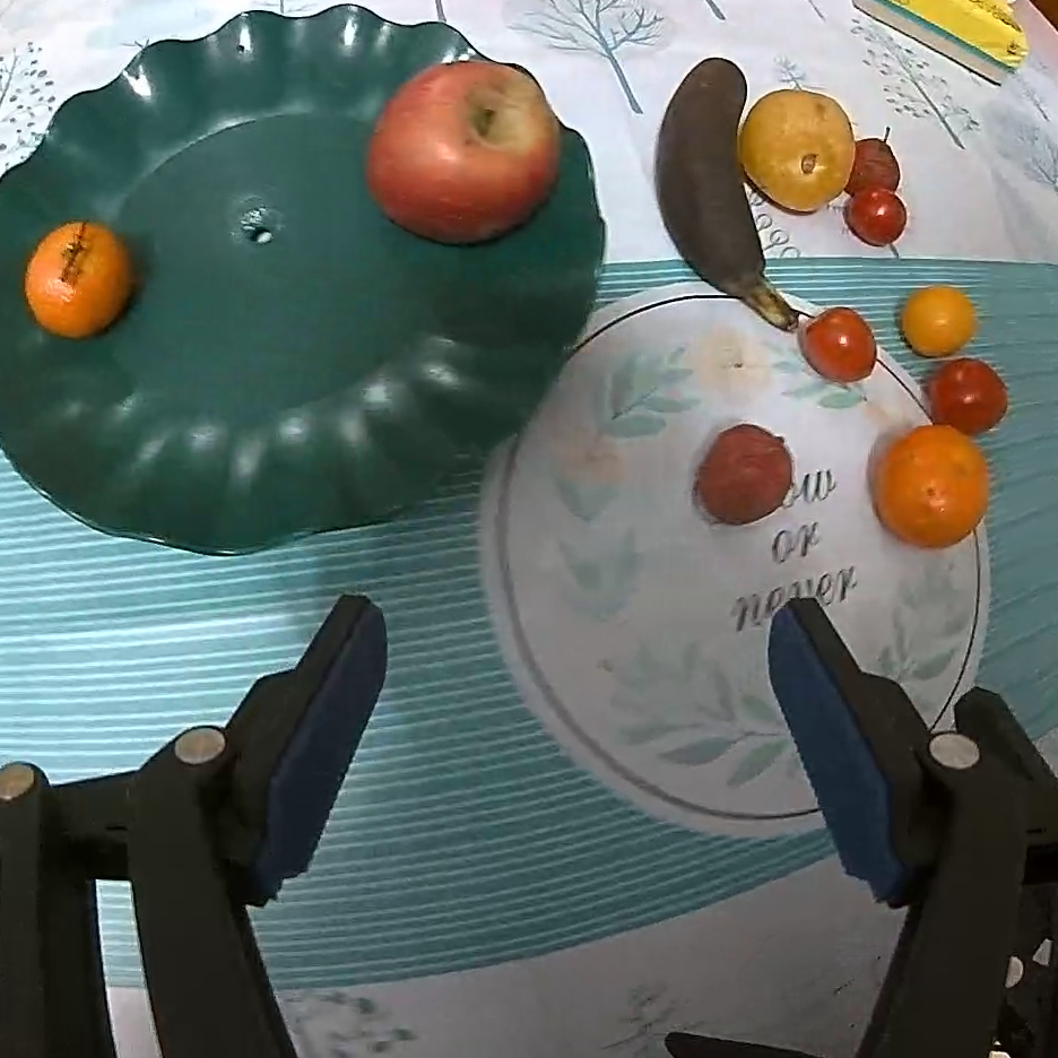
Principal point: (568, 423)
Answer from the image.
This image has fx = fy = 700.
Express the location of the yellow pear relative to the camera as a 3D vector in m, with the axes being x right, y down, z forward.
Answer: (0.096, -0.120, 0.264)
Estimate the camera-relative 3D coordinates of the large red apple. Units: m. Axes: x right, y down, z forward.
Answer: (-0.033, -0.088, 0.202)
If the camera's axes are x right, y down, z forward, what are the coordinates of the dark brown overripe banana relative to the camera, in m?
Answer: (0.053, -0.100, 0.256)
